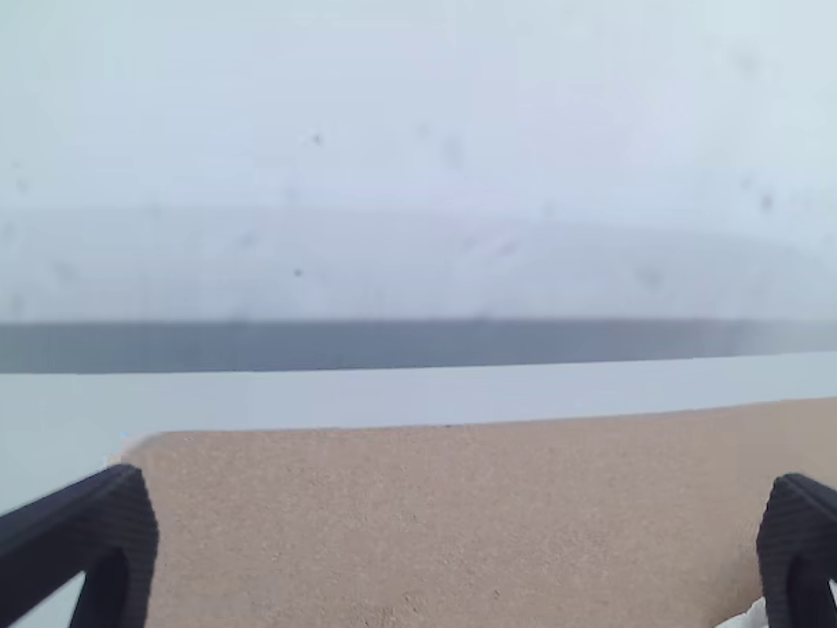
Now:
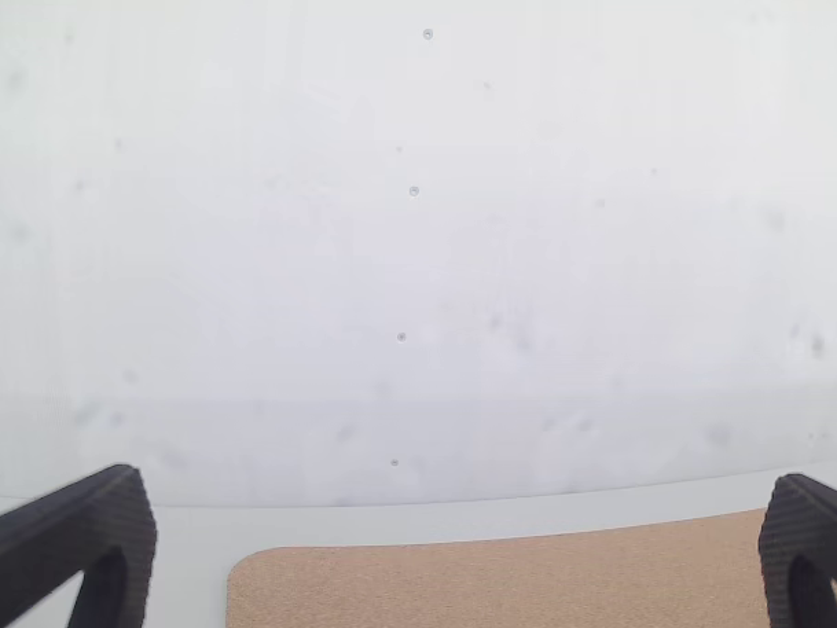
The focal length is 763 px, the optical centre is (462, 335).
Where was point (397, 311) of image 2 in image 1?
[317, 118]
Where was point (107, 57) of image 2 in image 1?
out of view
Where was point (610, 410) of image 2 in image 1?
[537, 239]
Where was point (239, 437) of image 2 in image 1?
[134, 248]
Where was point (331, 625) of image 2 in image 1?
[228, 543]
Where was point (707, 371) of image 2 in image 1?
[646, 212]
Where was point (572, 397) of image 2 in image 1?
[498, 222]
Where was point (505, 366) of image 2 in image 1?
[429, 183]
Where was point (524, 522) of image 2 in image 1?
[443, 404]
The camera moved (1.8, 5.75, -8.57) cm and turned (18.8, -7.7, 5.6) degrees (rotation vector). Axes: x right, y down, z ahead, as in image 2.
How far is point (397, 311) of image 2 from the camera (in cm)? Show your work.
Match in image 1: (317, 118)
Lens distortion: too large to triangulate
Depth ≈ 74.9 cm
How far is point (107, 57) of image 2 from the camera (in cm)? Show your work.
Match in image 1: out of view, so can't triangulate
Depth ≈ 59.6 cm
